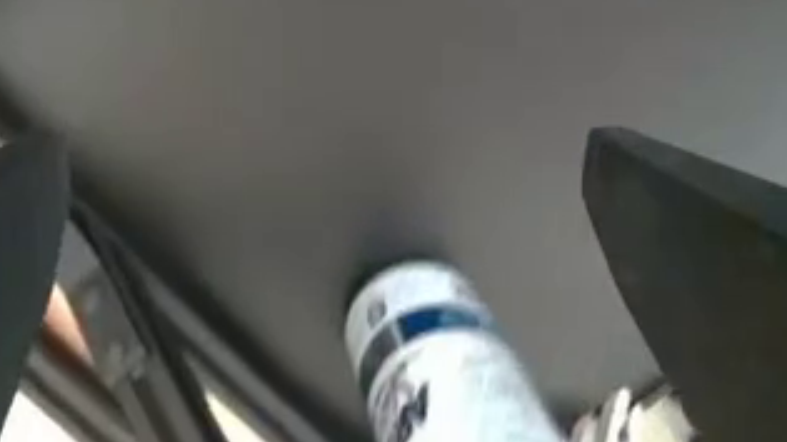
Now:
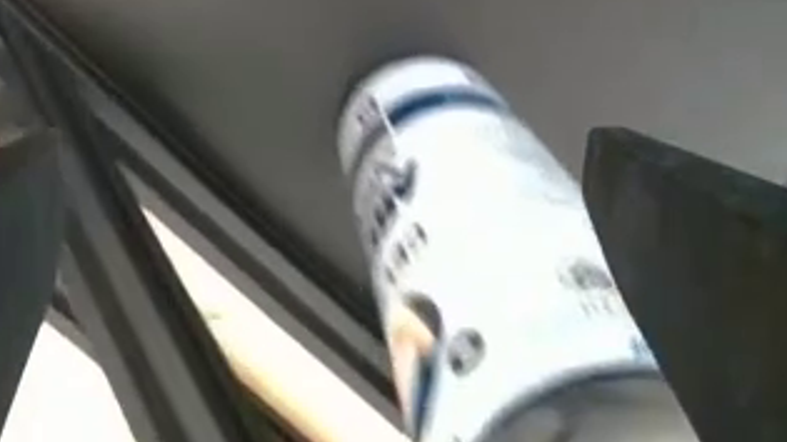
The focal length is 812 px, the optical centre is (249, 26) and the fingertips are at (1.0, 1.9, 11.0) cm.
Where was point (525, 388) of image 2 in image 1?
out of view
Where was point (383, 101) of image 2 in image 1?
[390, 310]
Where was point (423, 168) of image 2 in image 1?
[430, 392]
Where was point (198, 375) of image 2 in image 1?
out of view
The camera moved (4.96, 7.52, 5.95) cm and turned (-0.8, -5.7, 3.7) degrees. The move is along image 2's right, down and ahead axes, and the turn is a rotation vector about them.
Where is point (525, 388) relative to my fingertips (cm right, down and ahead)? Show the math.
In image 1: out of view, so can't triangulate
Estimated depth ≈ 12.3 cm
Right of the camera = (x - centre x) * depth / focal length = (525 - 249) * 12.3 / 812 = 4.2 cm
Down from the camera = (y - centre y) * depth / focal length = (388 - 26) * 12.3 / 812 = 5.5 cm
From the fingertips = (right, down, depth) - fingertips = (4.2, 5.5, 12.3) - (1.0, 1.9, 11.0) = (3.2, 3.6, 1.3) cm
Is that point where the fingertips would close? no
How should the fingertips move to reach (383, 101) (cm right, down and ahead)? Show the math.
In image 1: (390, 310)
Lens distortion: small
With the camera's turn undone = (390, 310) rotated by (0.8, 5.7, -3.7) degrees = (492, 291)
Shift in y = 291 - 101 = 190 px
Pixels from centre = 291 - 26 = 265 px
Depth = (focal length * move down - pixels from centre * move ahead) / shift = (812 * 7.52 - 265 * 5.95) / 190 = (6106.24 - 1576.75) / 190 = 4529.49 / 190 = 23.8 cm
Right of the camera = (x - centre x) * depth / focal length = (383 - 249) * 23.8 / 812 = 3.9 cm
Down from the camera = (y - centre y) * depth / focal length = (101 - 26) * 23.8 / 812 = 2.2 cm
From the fingertips = (right, down, depth) - fingertips = (3.9, 2.2, 23.8) - (1.0, 1.9, 11.0) = (2.9, 0.3, 12.8) cm
Is that point where the fingertips would close? no
